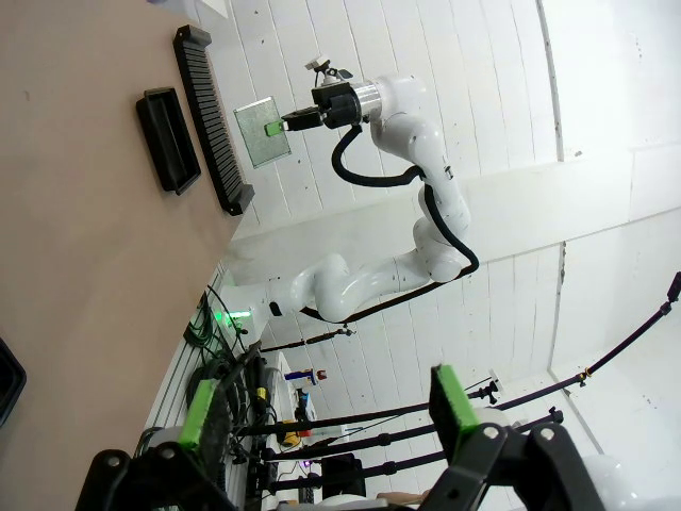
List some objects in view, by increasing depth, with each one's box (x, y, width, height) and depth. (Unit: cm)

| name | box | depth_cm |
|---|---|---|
| black plastic tray | [136, 87, 65, 108] | 64.0 |
| black slotted rack | [173, 26, 81, 190] | 93.6 |

